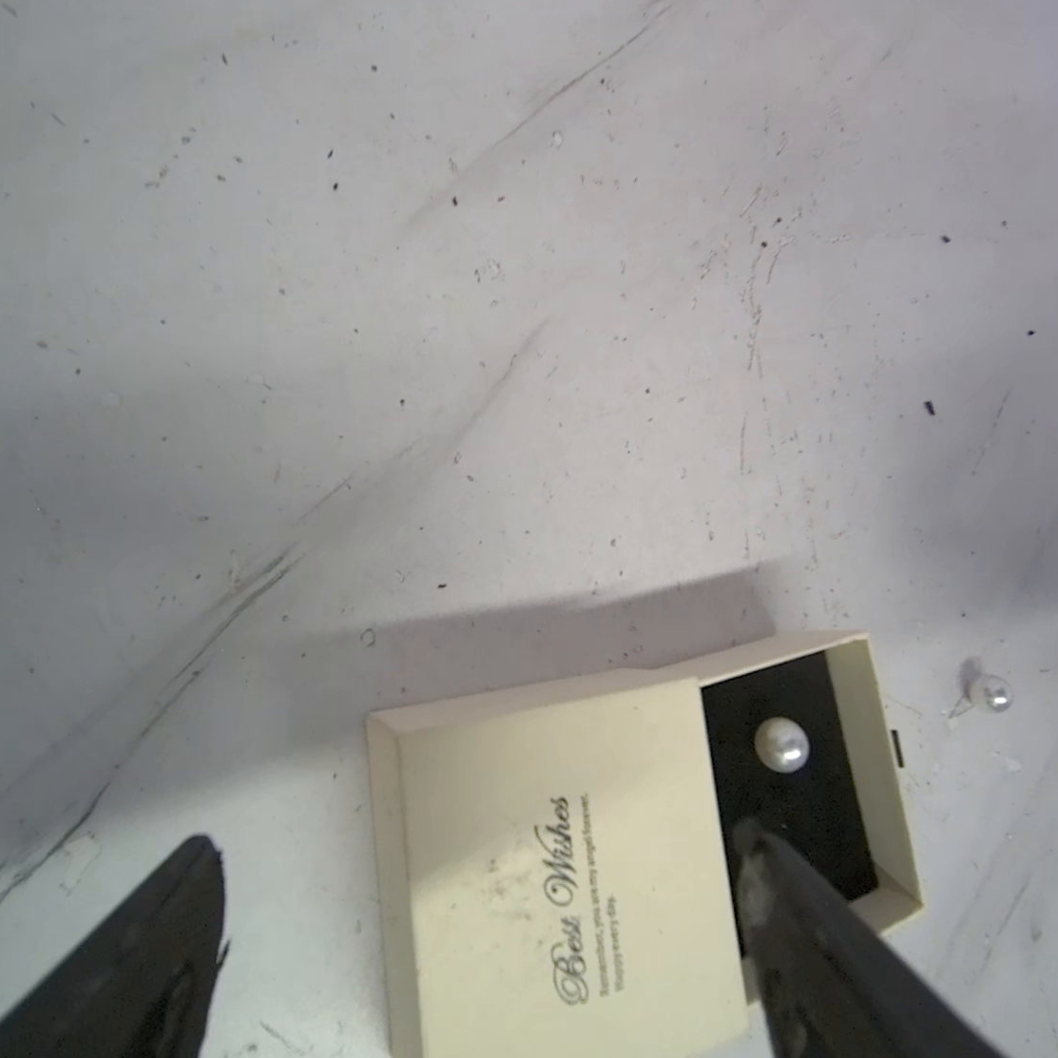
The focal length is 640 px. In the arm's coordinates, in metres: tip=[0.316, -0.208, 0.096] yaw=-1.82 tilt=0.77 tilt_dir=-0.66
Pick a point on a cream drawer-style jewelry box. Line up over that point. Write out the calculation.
Cream drawer-style jewelry box: at (559, 798)
Spot straight below the gripper: (421, 813)
Offset right in the picture ~ 0.032 m
Offset up in the picture ~ 0.001 m
Picture right, in the arm's axes = (cos(yaw), sin(yaw)) = (cos(-1.82), sin(-1.82)) = (-0.247, -0.969)
Picture up, in the arm's axes = (-sin(yaw), cos(yaw)) = (0.969, -0.247)
Move = offset right * picture right + offset up * picture up = 0.032 * (-0.247, -0.969) + 0.001 * (0.969, -0.247) = (-0.007, -0.031) m
New position = tip + move = (0.316, -0.208) + (-0.007, -0.031) = (0.309, -0.239) m
Distance to move = sqrt((-0.007)**2 + (-0.031)**2) = 0.032 m
Lined up to begin with (within 0.02 m)? 0.032 >= 0.02, so no
